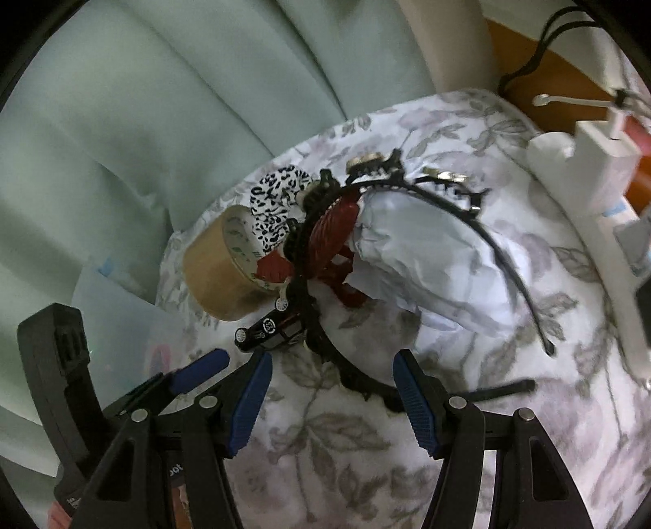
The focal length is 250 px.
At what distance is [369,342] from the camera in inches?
6.17

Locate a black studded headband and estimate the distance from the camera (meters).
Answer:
[325,346], 0.152 meters

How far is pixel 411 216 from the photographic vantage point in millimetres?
85

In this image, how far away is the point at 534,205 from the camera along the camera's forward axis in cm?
12.6

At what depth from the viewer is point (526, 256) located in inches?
2.88

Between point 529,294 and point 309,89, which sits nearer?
point 529,294

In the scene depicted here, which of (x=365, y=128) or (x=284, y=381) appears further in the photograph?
(x=365, y=128)

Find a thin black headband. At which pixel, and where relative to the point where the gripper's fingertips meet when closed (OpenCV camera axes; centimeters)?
(505, 265), offset (5.7, -4.3, -6.1)

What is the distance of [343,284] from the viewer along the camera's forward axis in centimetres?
18.2

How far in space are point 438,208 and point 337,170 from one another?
20.0 centimetres

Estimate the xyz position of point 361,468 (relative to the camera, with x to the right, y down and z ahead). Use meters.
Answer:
(0.020, 0.112, 0.121)

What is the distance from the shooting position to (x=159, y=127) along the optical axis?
228 mm

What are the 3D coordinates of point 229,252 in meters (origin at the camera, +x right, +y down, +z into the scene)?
(-0.065, -0.021, 0.154)

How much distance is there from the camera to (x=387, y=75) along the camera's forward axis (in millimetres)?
212

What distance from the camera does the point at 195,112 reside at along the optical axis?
0.784 feet

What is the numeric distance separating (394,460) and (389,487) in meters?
0.018

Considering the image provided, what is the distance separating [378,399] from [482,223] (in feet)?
0.443

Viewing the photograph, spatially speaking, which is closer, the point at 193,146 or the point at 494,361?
the point at 494,361

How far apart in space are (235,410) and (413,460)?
0.104 m
